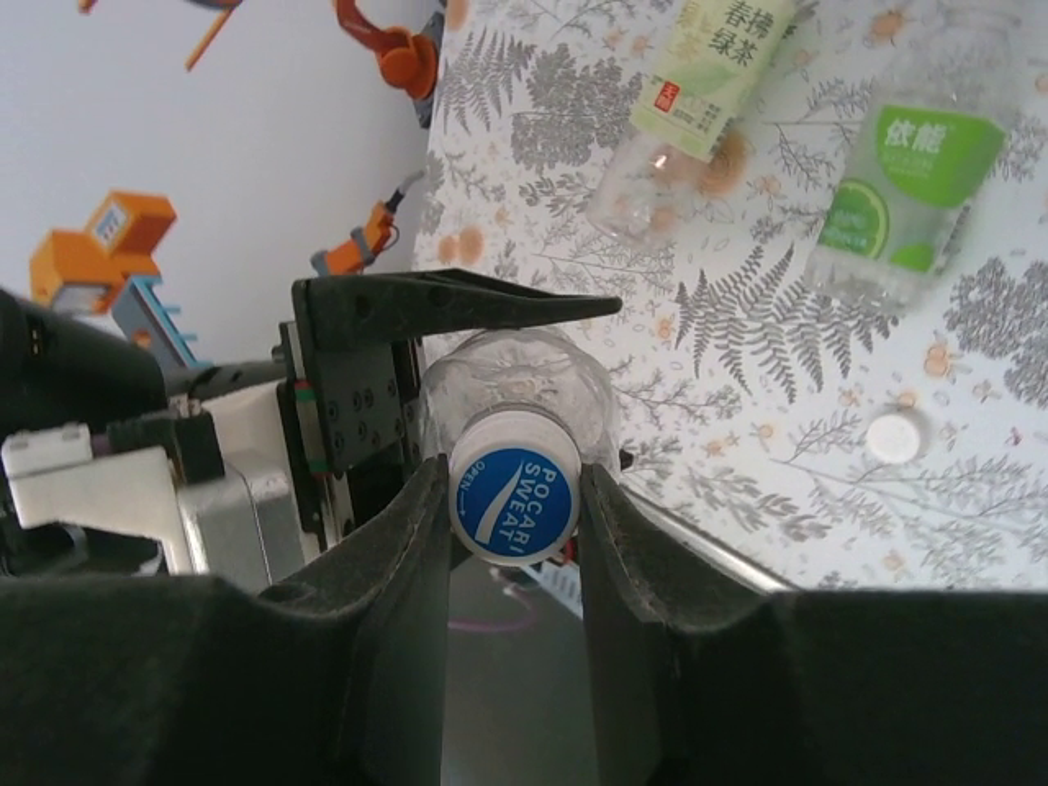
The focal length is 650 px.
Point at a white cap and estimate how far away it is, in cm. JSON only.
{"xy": [893, 438], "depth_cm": 36.2}
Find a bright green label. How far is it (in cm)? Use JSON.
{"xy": [934, 154], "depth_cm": 30.0}
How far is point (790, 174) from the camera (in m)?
0.408
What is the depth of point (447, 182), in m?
0.678
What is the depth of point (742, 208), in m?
0.434
